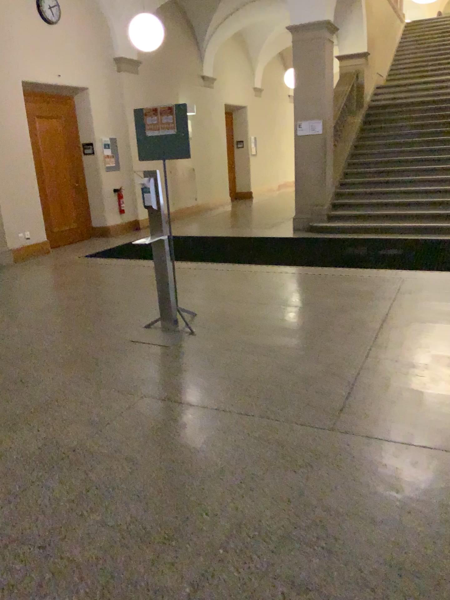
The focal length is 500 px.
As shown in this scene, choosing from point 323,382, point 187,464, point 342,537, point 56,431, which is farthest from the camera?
point 323,382

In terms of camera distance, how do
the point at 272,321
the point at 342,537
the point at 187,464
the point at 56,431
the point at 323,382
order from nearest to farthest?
1. the point at 342,537
2. the point at 187,464
3. the point at 56,431
4. the point at 323,382
5. the point at 272,321

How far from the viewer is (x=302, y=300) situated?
4.78m

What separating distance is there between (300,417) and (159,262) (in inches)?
73.3

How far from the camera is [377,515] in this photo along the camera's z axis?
198cm

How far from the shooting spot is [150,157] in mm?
3975

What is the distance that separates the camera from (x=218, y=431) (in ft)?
8.76

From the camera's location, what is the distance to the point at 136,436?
2672mm

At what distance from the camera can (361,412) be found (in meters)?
2.75

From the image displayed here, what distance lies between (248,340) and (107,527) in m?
2.07

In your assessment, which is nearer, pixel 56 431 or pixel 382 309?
pixel 56 431

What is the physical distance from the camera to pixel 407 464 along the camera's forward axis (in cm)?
229

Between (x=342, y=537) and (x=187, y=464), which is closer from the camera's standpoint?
(x=342, y=537)

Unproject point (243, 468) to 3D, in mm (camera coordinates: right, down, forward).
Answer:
(93, 826, 2336)

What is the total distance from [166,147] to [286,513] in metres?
2.87

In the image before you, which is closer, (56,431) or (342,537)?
(342,537)

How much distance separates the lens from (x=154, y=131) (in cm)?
389

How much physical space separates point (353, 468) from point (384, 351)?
1.42 metres

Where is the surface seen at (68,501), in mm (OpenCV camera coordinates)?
(-690, 920, 2191)

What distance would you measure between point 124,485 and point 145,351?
1595 millimetres

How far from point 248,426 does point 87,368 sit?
56.7 inches

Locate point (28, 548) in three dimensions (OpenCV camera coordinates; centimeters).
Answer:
(-77, 100, 194)

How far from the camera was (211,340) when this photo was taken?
3.94 meters
